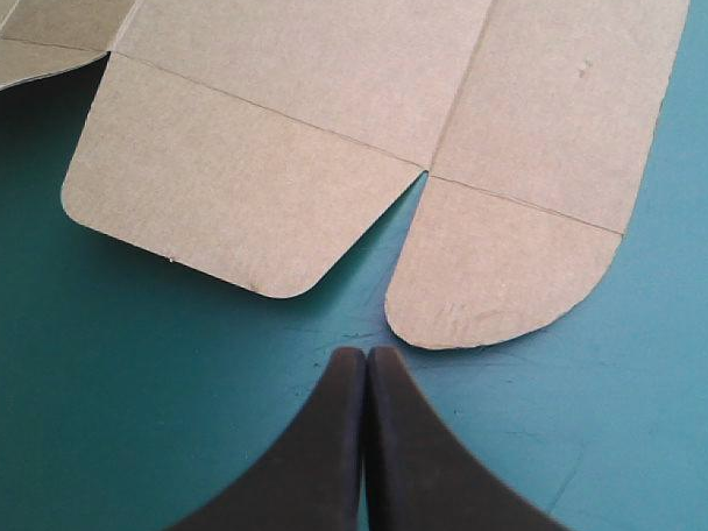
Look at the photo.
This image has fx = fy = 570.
pixel column 526, row 182 camera distance:
26.7 cm
pixel column 334, row 288 camera distance:
26.0 cm
pixel column 488, row 473 camera distance:
7.7 cm
pixel column 566, row 305 camera distance:
24.9 cm
